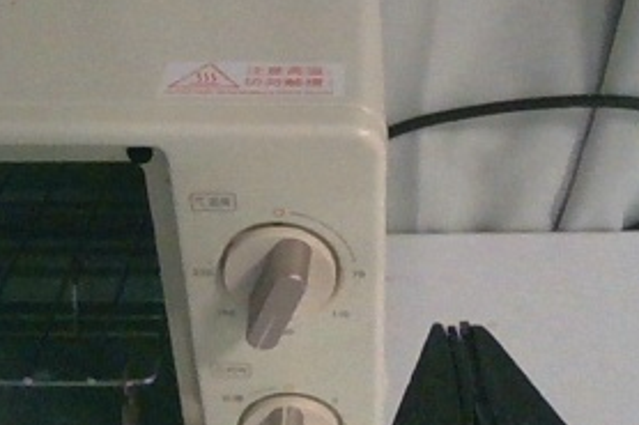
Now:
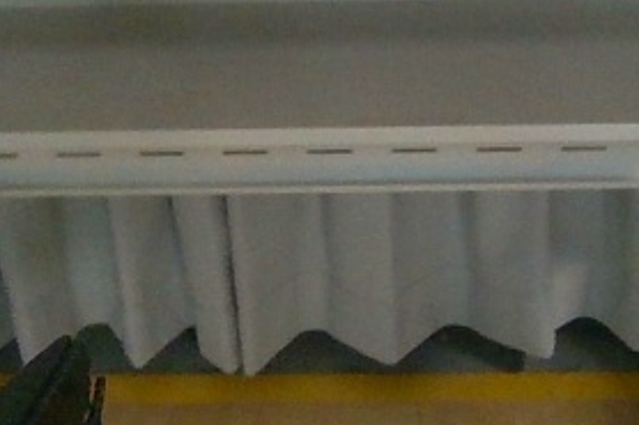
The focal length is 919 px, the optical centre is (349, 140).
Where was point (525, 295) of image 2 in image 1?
hidden
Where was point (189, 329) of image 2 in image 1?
hidden
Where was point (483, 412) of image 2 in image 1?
out of view
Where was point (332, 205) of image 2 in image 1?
hidden
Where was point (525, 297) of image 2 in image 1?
hidden
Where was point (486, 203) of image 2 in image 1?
hidden
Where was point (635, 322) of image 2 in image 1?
out of view
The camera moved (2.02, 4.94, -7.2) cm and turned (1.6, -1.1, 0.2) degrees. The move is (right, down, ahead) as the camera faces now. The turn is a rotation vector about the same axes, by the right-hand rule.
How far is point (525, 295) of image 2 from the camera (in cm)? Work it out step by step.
In image 1: hidden, so can't triangulate
Depth ≈ 106.1 cm
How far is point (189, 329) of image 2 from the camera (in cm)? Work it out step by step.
In image 1: hidden, so can't triangulate
Depth ≈ 118.1 cm
